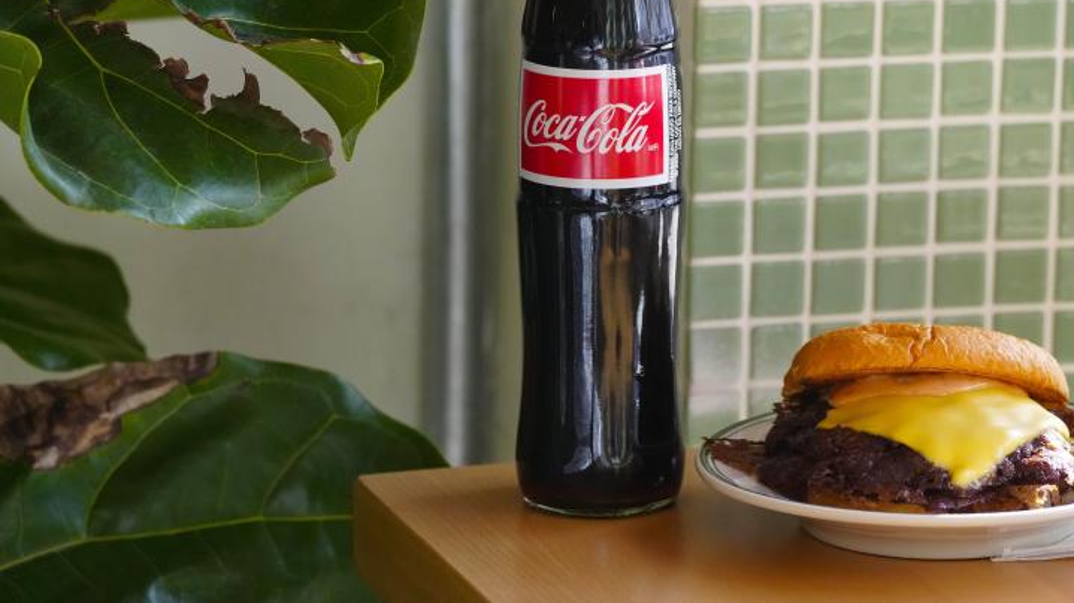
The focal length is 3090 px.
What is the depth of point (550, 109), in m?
1.15
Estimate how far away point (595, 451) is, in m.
1.17
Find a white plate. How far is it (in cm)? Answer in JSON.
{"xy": [953, 527], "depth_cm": 111.1}
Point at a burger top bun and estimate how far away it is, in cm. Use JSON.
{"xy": [928, 357], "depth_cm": 113.3}
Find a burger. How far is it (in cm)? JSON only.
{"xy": [926, 426], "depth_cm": 112.0}
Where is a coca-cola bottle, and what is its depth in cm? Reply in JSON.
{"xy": [601, 173], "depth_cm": 114.6}
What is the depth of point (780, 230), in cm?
148.7
